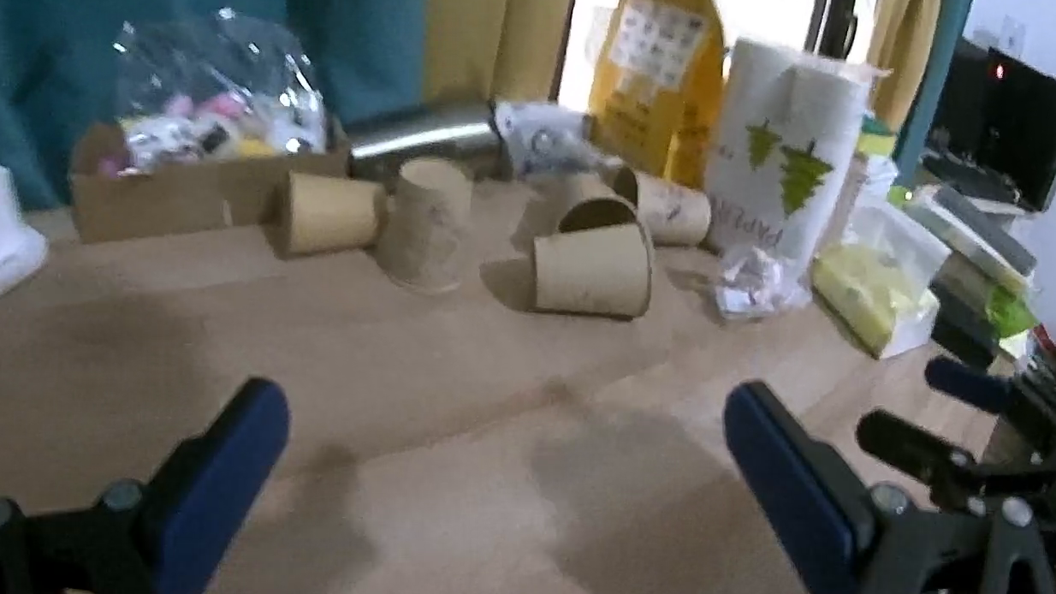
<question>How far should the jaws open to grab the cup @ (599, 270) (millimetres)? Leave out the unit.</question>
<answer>86</answer>
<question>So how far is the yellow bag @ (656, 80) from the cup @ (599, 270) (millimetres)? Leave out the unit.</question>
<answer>246</answer>
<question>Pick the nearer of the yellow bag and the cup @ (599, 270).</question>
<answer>cup</answer>
